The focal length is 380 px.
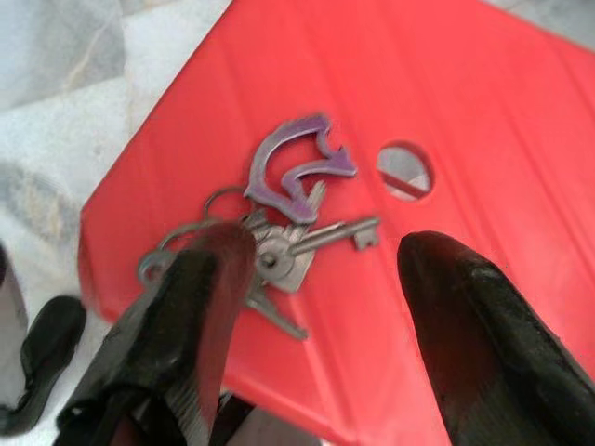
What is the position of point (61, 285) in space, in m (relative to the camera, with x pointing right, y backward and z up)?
(-0.366, -0.578, -0.110)

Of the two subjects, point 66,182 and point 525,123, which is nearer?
point 525,123

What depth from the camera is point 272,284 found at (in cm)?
16.8

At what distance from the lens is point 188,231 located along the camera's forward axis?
17.5cm

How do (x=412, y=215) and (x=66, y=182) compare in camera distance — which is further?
(x=66, y=182)

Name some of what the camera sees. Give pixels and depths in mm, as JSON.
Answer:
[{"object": "purple clip", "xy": [297, 172], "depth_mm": 182}]

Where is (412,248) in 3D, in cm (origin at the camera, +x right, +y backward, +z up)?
(3.0, -9.5, -0.8)

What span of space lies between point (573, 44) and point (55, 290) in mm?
684

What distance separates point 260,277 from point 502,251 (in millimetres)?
121

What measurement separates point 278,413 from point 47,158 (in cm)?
65.2

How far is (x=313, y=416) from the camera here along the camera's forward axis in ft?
0.516

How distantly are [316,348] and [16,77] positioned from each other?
2.545 ft

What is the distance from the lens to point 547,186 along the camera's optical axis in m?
0.195

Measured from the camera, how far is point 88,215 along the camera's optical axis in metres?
0.178

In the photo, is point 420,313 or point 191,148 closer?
point 420,313

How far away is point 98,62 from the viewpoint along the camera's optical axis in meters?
0.678

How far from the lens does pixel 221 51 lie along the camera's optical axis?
20.5 cm

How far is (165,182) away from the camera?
18.1 cm
